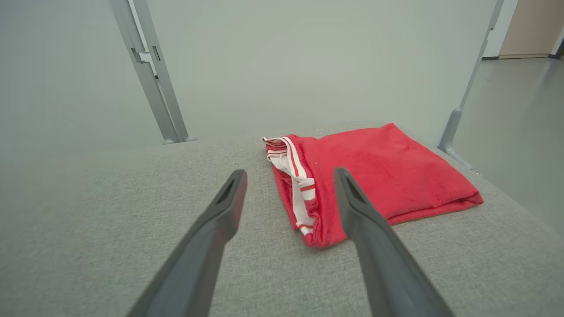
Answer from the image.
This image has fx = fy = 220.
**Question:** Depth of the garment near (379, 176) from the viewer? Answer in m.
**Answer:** It's 0.238 m away.

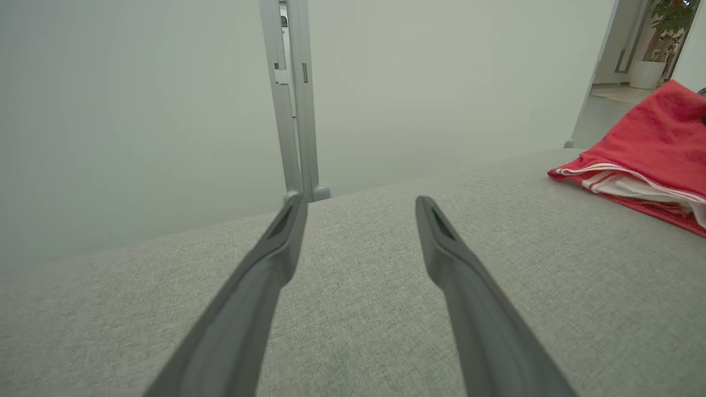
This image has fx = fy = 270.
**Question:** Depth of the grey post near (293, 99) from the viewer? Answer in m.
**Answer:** It's 0.526 m away.

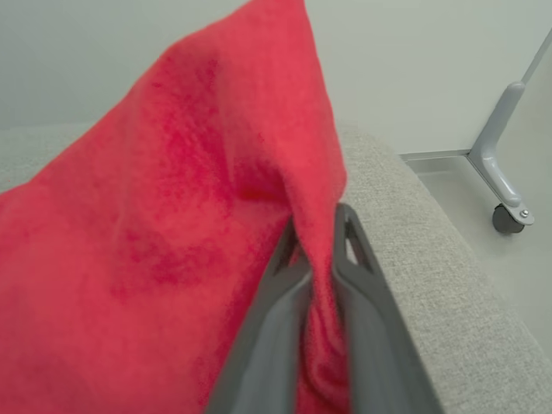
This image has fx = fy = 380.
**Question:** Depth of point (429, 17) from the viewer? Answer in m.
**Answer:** It's 0.543 m away.

